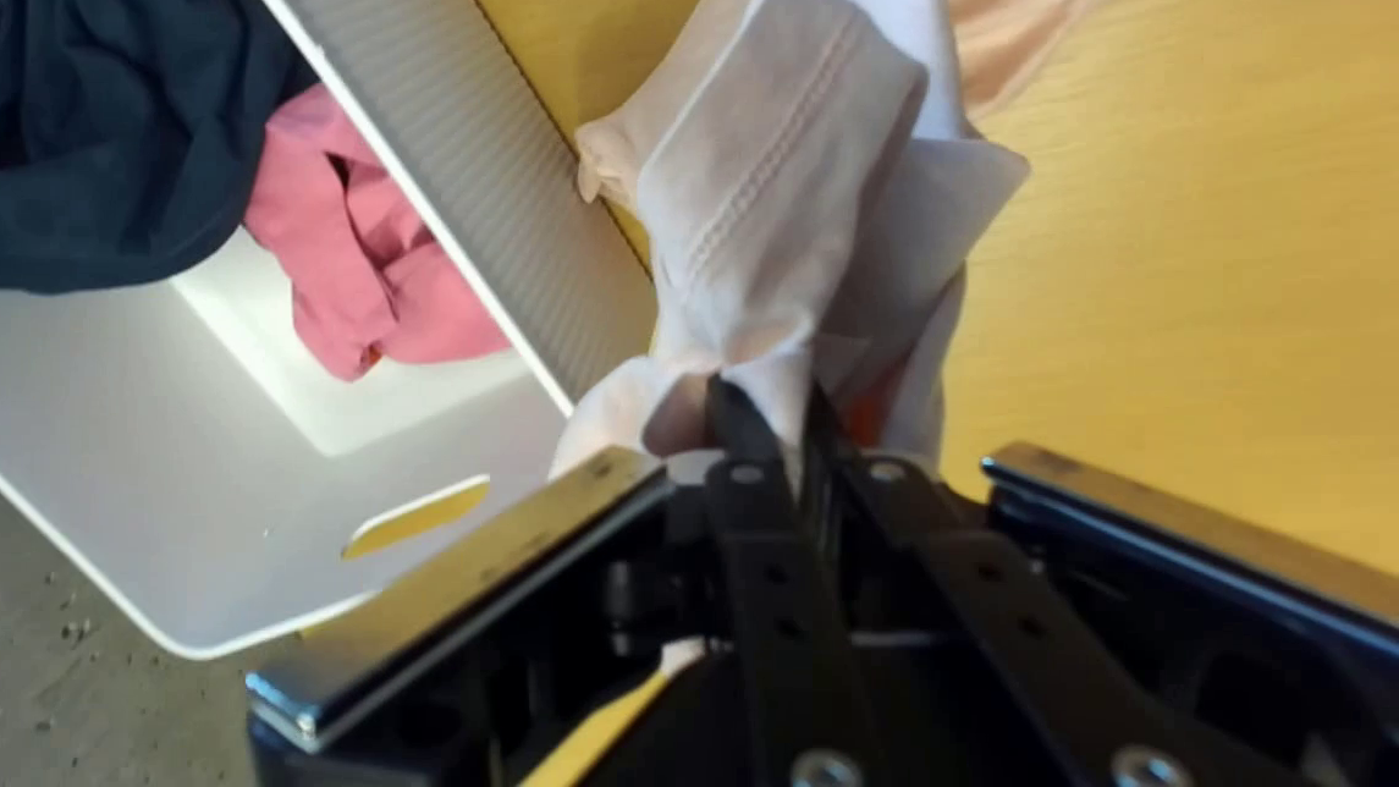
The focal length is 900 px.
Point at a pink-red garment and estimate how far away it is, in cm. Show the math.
Location: (372, 249)
Edge pixels: (264, 145), (422, 364)
Apparent span = √((422 − 264)² + (364 − 145)²) = 270 px
Physical span ≈ 13.5 cm
Distance = focal length × physical span ÷ apparent span = 900 × 13.5 ÷ 270 = 45.0 cm
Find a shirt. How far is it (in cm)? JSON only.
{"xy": [777, 176], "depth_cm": 15.5}
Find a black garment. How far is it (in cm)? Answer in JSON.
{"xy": [91, 91], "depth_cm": 40.6}
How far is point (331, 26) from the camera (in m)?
0.30
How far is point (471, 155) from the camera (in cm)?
35.2
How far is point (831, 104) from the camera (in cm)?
15.4
